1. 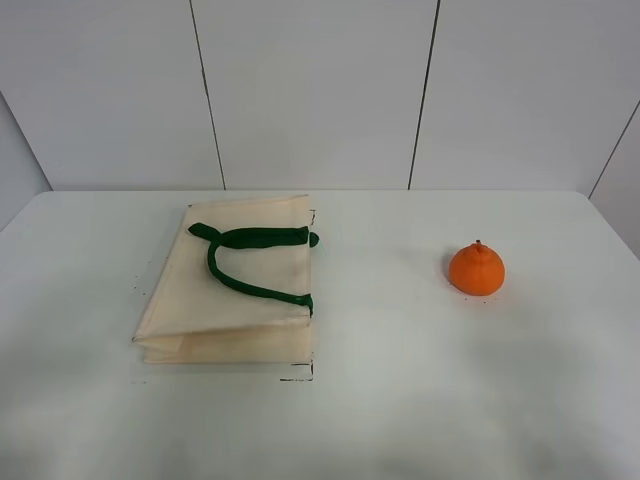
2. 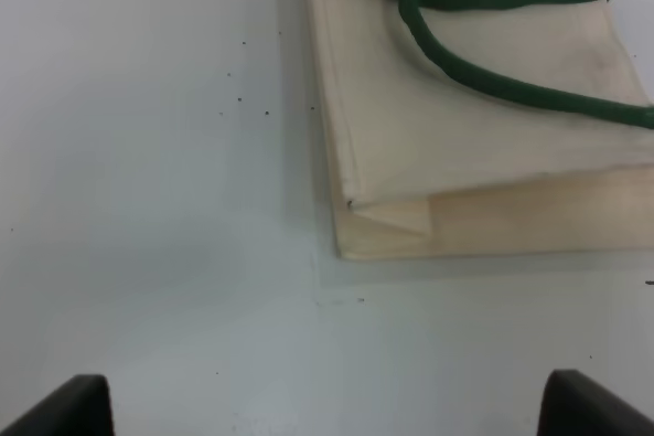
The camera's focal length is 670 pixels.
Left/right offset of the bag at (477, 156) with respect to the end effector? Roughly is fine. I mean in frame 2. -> 0.10 metres right
